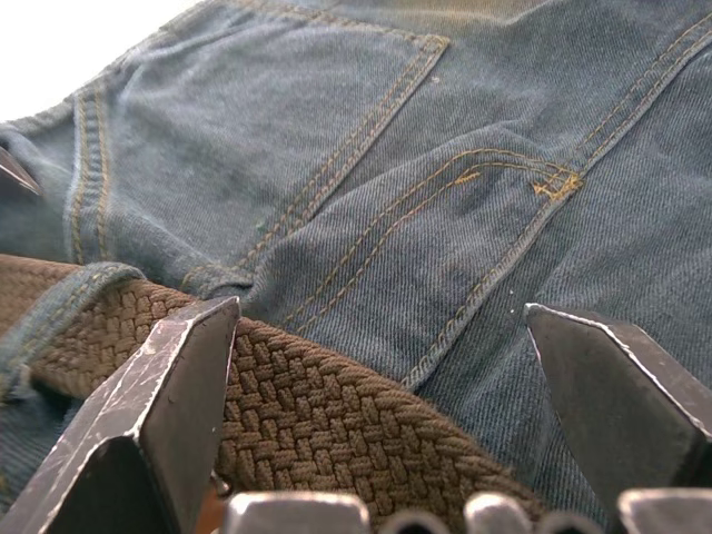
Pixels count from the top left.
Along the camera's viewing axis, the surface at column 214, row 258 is 15.4 cm out.
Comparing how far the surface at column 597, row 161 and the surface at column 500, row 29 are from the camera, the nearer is the surface at column 597, row 161.
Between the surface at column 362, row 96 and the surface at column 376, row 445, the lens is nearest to the surface at column 376, row 445.
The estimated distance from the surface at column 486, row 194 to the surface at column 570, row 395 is 8.4 cm.
